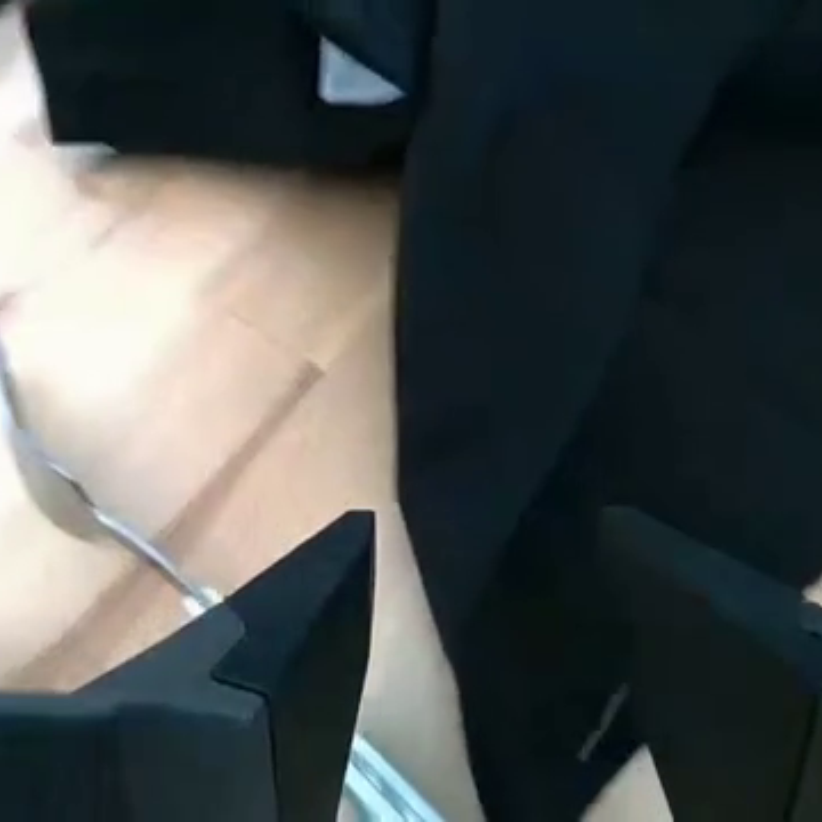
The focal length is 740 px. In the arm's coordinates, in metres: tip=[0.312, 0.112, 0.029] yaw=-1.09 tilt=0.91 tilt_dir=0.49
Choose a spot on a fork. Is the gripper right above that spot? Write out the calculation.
Fork: pixel (62, 485)
Spot straight below the gripper: (479, 624)
Gap right in the image ≈ -0.089 m
Gap up in the image ≈ 0.031 m
Image right, in the arm's axes = (cos(yaw), sin(yaw)) = (cos(-1.09), sin(-1.09)) = (0.462, -0.887)
Image up, in the arm's axes = (-sin(yaw), cos(yaw)) = (0.887, 0.462)
Move = gap right * image right + gap up * image up = -0.089 * (0.462, -0.887) + 0.031 * (0.887, 0.462) = (-0.014, 0.093) m
Goal = tip + move = (0.312, 0.112) + (-0.014, 0.093) = (0.298, 0.205) m
Distance to move = sqrt((-0.014)^2 + 0.093^2) = 0.094 m
Lined up (within 0.02 m)? 0.094 >= 0.02, so no
